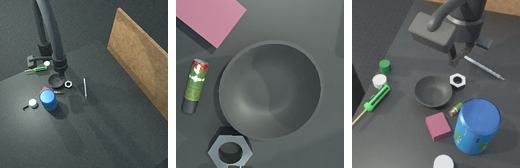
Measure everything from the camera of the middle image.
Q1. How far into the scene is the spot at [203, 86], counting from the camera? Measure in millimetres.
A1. Around 262 millimetres.

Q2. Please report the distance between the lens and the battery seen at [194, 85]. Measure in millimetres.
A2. It's about 247 millimetres away.

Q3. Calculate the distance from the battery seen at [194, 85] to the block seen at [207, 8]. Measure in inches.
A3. Close to 2.7 inches.

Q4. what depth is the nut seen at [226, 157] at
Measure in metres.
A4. It's 0.275 metres away.

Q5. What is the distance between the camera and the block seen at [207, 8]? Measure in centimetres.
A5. The depth is 22.2 centimetres.

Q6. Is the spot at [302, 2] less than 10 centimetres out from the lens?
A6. No

